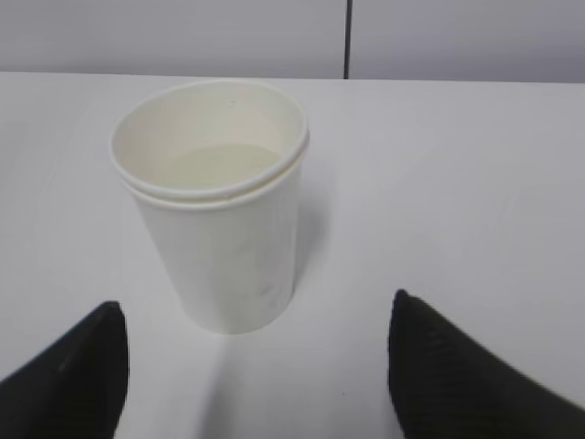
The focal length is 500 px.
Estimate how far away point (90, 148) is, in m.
0.340
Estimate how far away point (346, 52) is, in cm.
38.4
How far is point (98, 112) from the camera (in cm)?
37.6
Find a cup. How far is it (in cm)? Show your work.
Position in the image: (206, 154)
Endpoints: (183, 85), (288, 301)
Size in the image = sqrt((288 - 183)**2 + (301 - 85)**2) = 240 px
True size ~ 10.2 cm
Depth = focal length * true size / size in the image = 500 * 10.2 / 240 = 21.2 cm
